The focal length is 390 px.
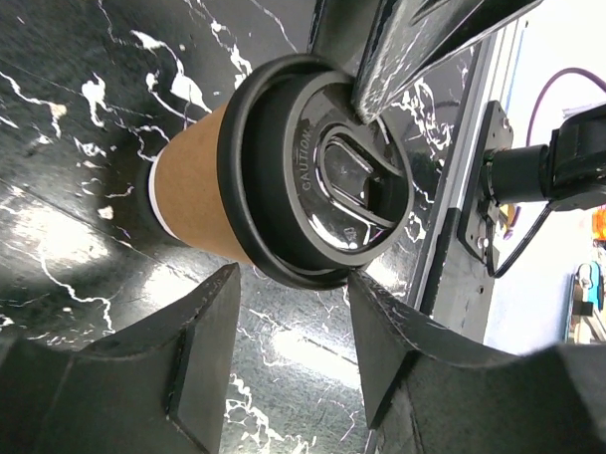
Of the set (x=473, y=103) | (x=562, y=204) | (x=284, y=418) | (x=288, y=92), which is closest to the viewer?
(x=288, y=92)

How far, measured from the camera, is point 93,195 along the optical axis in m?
0.179

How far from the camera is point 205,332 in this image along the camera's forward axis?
0.302ft

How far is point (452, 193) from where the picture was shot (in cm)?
42.6

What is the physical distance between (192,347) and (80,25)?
172 mm

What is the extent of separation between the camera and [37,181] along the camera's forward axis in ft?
0.539

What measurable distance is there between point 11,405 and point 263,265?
0.095 metres

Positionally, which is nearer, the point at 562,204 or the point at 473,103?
the point at 562,204

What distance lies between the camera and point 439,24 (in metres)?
0.137

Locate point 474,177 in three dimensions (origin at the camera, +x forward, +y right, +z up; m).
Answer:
(0.435, 0.192, 0.055)

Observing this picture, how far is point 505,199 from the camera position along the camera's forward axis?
0.440 meters

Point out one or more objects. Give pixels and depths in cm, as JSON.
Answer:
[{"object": "tan paper cup", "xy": [196, 188], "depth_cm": 14.7}]

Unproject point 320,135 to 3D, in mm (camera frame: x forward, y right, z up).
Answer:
(133, 6, 31)

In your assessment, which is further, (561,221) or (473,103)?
(561,221)

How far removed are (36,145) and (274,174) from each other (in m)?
0.117

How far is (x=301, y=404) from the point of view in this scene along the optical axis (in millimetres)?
263

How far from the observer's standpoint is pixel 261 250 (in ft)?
0.413

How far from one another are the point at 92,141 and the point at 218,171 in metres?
0.094
